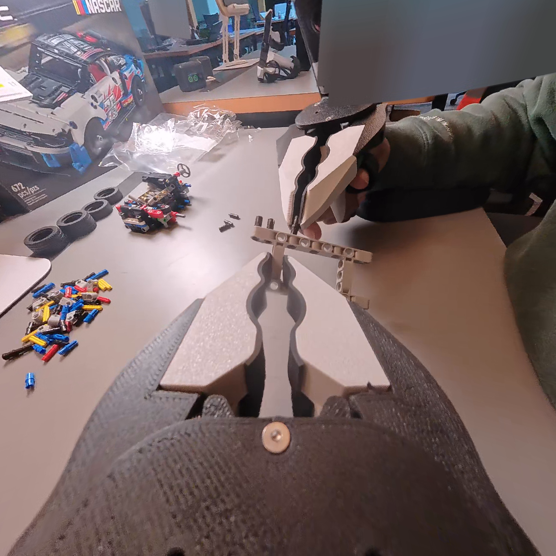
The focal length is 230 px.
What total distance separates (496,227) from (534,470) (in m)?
0.332

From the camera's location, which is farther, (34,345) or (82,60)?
(82,60)

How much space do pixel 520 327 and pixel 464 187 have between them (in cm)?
19.5

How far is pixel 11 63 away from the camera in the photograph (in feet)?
1.179

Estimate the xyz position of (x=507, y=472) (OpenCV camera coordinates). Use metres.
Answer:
(0.138, 0.117, 0.140)

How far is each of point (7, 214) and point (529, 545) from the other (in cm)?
67.1

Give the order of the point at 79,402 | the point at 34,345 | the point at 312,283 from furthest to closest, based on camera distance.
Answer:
1. the point at 34,345
2. the point at 79,402
3. the point at 312,283

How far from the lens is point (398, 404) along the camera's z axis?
6.0cm

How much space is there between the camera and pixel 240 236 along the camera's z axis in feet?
1.040

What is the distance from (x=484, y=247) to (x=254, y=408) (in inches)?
11.51

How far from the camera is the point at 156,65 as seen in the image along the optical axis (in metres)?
2.703

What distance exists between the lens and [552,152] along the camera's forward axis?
0.869 ft

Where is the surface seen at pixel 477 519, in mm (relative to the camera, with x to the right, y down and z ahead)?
(34, 41, 40)

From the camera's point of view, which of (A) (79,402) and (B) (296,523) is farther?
(A) (79,402)

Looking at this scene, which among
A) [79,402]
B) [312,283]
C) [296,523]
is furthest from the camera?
[79,402]

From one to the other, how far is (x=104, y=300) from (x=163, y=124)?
1.354 feet

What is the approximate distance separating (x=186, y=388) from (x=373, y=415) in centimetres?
4.9

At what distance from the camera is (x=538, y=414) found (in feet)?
0.513

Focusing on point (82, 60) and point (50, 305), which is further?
point (82, 60)

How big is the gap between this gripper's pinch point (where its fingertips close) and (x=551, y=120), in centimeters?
33.3

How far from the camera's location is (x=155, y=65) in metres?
2.704

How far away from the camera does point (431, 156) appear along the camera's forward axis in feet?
0.883

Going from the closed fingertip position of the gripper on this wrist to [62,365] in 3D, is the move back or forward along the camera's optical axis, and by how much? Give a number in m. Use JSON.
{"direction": "forward", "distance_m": 0.064}

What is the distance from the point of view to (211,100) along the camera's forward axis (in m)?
0.586

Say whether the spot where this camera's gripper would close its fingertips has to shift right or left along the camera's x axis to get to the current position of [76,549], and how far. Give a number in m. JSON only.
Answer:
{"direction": "left", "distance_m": 0.032}

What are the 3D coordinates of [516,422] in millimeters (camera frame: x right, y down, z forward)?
(158, 96, 155)

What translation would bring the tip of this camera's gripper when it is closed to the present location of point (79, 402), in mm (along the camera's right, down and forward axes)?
(-164, 117, 40)
